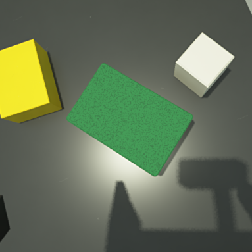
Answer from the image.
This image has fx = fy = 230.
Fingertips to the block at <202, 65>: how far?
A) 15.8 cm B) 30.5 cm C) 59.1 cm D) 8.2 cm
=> A) 15.8 cm
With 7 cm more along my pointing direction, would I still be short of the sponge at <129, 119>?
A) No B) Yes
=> B) Yes
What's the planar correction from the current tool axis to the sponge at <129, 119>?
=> Left: 1.0 cm; up: 0.0 cm.
